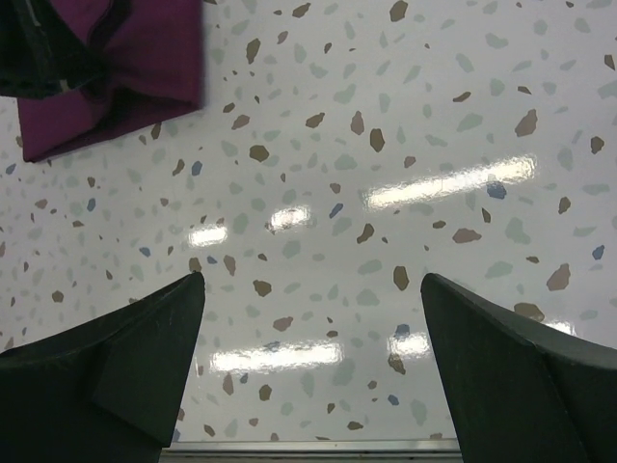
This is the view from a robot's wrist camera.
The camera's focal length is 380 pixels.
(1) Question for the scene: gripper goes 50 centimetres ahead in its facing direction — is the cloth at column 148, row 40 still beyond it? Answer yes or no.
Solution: No
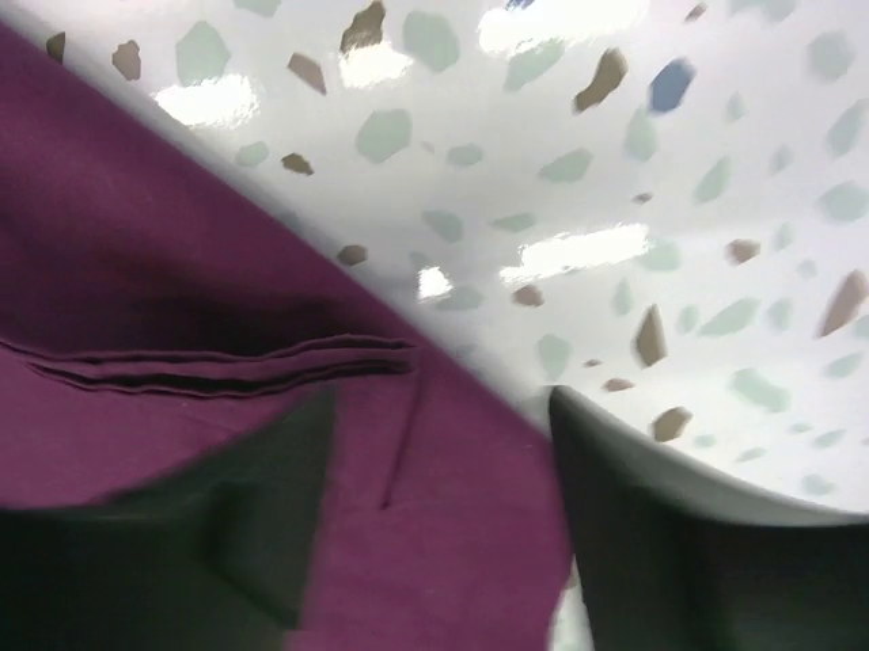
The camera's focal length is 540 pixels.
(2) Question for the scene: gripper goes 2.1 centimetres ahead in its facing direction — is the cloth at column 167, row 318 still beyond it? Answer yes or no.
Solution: Yes
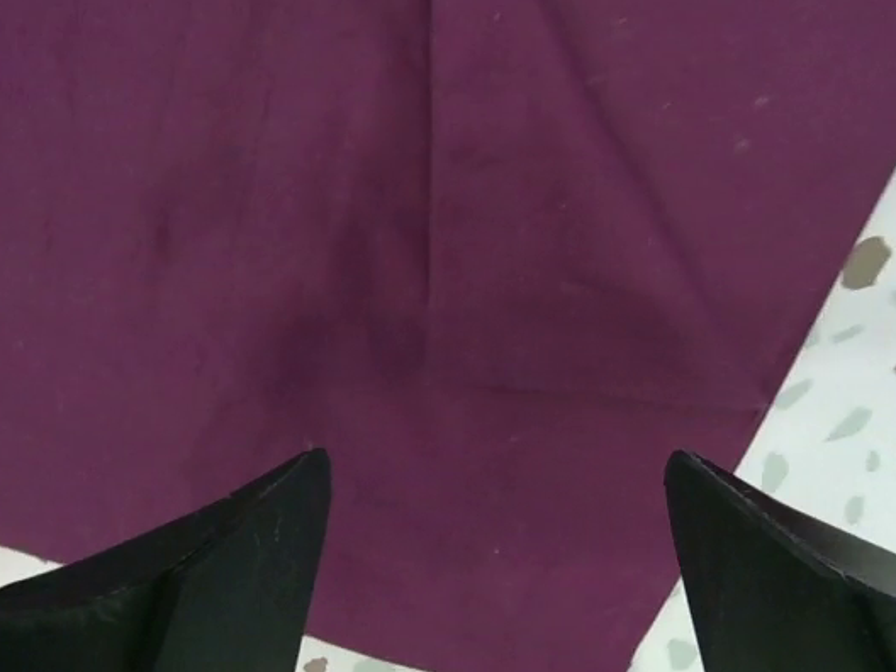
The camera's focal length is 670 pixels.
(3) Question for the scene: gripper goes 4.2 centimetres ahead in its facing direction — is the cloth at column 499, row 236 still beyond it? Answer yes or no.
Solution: Yes
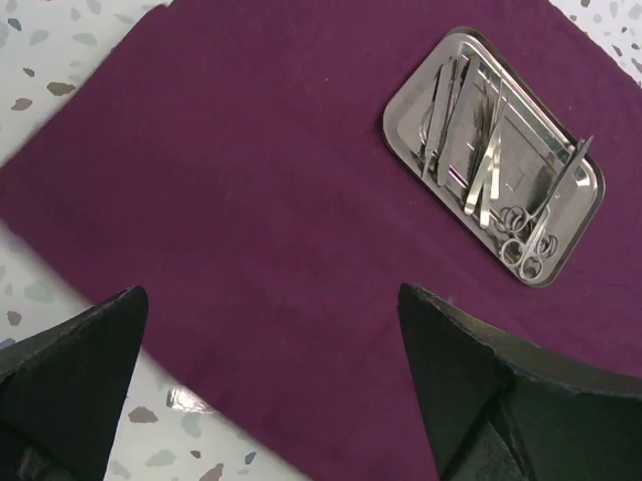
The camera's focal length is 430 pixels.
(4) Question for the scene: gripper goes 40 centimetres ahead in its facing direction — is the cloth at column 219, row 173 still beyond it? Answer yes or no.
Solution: No
